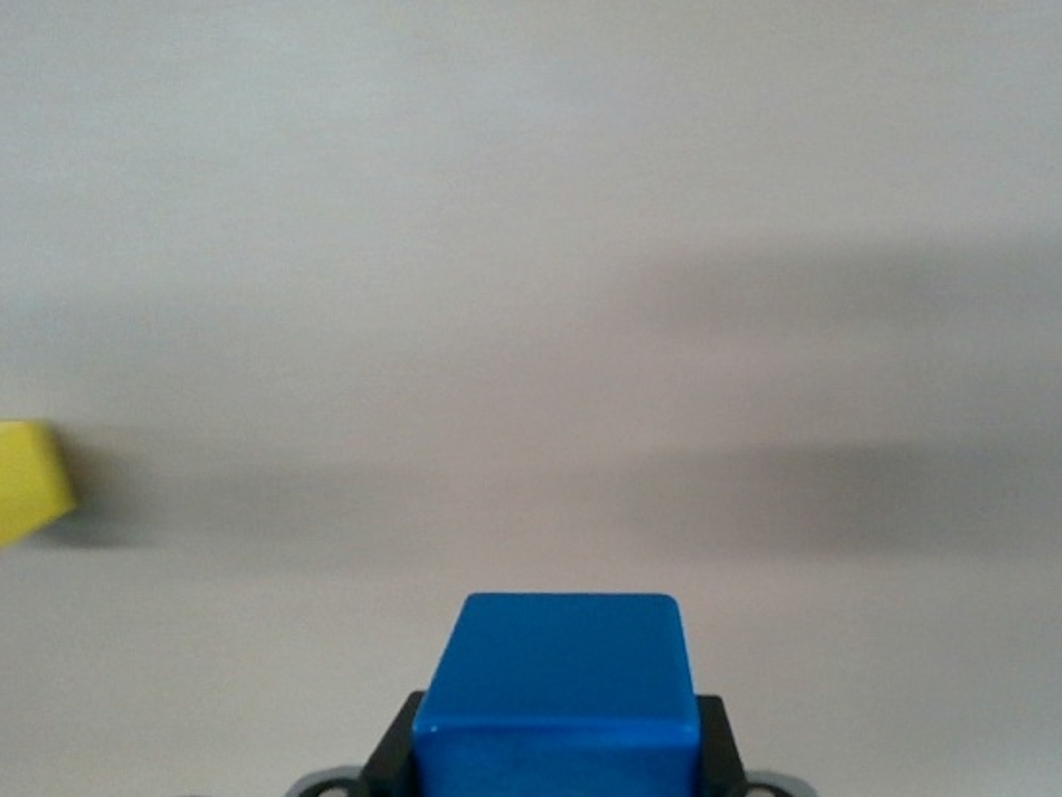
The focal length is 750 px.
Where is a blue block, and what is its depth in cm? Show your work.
Position in the image: (558, 726)
Edges: (418, 758), (697, 758)
Span in the image = 697 - 418 = 279 px
True span: about 4.9 cm
Depth = focal length * true span / span in the image = 750 * 4.9 / 279 = 13.2 cm
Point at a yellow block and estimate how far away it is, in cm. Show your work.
Position in the image: (35, 495)
Edges: (37, 422), (37, 528)
Span in the image = 528 - 422 = 106 px
True span: about 5.3 cm
Depth = focal length * true span / span in the image = 750 * 5.3 / 106 = 37.5 cm
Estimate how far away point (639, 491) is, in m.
0.371
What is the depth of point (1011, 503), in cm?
36.6
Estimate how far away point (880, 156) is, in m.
0.309
